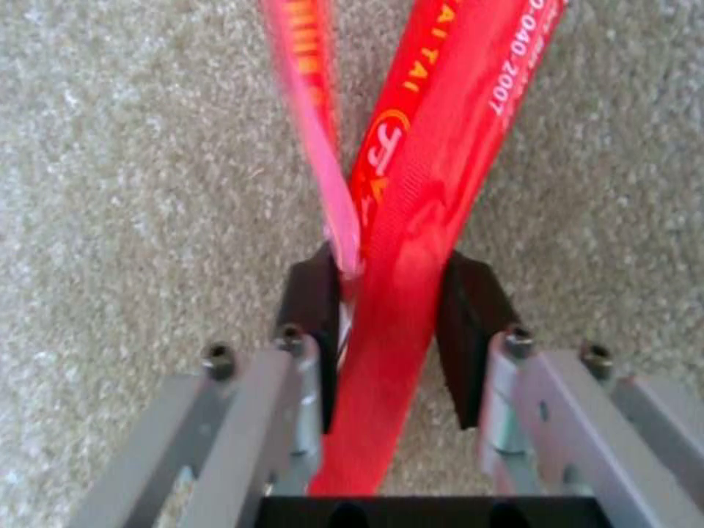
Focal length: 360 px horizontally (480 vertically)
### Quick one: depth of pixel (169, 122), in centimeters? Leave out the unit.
16.2

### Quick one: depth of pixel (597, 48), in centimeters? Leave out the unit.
12.8

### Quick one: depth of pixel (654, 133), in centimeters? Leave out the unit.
12.4

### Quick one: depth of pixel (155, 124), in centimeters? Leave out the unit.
16.3

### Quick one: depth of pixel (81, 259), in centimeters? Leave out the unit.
16.9

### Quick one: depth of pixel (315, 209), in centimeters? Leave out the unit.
14.6

